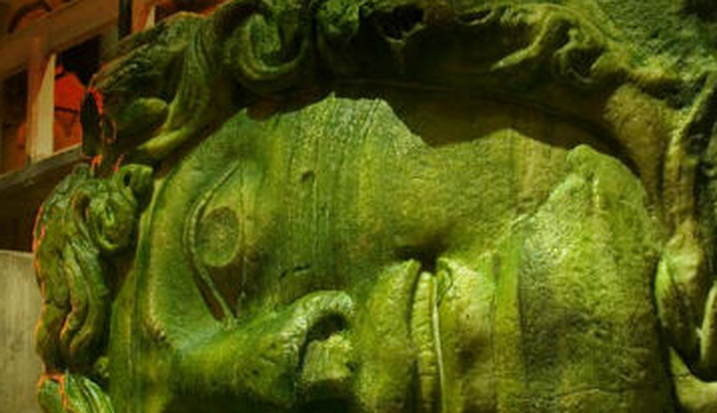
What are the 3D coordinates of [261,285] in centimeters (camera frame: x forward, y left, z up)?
(199, 19, -15)

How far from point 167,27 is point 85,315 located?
0.66 meters

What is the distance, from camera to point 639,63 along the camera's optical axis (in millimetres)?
1768

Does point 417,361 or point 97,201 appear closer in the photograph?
point 417,361

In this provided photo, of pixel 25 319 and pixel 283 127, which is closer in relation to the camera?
pixel 283 127

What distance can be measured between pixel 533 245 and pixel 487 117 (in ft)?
0.88

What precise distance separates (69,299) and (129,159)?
331 mm

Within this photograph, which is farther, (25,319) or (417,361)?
(25,319)

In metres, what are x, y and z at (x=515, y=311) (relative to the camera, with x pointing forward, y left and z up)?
(1.67, -0.25, -0.17)

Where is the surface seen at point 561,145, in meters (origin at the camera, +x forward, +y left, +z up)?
(1.79, -0.35, 0.10)

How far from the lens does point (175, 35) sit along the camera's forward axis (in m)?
2.28

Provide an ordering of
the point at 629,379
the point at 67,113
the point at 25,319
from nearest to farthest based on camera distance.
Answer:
the point at 629,379 → the point at 25,319 → the point at 67,113

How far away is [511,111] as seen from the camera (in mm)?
1834

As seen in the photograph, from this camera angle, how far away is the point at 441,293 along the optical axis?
1753 mm

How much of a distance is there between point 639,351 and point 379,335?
42 centimetres

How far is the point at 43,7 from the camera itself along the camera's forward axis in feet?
46.9

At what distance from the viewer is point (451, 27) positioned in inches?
71.2

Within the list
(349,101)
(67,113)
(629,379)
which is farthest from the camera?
(67,113)

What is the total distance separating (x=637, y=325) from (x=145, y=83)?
3.89 ft

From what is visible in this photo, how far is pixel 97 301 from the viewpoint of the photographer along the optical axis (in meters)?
2.20

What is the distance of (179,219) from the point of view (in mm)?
2125

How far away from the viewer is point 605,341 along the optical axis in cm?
163

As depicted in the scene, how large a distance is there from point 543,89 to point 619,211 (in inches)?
9.9
